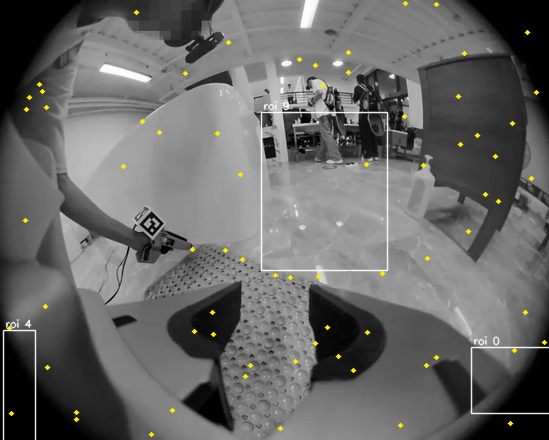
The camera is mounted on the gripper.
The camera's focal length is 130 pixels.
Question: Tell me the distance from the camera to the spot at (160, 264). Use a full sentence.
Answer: The distance between the camera and the spot at (160, 264) comes out to 0.437 m.

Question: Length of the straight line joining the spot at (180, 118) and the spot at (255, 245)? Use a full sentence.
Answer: The segment joining the spot at (180, 118) and the spot at (255, 245) has a length of 0.517 m.

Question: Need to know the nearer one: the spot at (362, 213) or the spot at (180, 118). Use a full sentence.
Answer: Weighing the spot at (362, 213) against the spot at (180, 118) for camera distance, the nearer is the spot at (180, 118).

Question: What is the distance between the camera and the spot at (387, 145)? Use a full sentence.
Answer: Measured from the camera, the spot at (387, 145) is 2.603 m away.

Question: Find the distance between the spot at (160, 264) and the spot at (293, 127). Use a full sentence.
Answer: The 3D distance between the spot at (160, 264) and the spot at (293, 127) comes to 3.024 m.

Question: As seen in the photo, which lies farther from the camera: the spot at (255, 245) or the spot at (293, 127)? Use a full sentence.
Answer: In this photo, of the spot at (255, 245) and the spot at (293, 127), the more distant one is the spot at (293, 127).

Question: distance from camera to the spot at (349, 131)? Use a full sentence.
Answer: The z-distance from the camera to the spot at (349, 131) is 2.568 m.

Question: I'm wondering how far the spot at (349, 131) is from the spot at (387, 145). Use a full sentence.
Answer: Taking depth into account, the spot at (387, 145) and the spot at (349, 131) are 1.278 m apart.

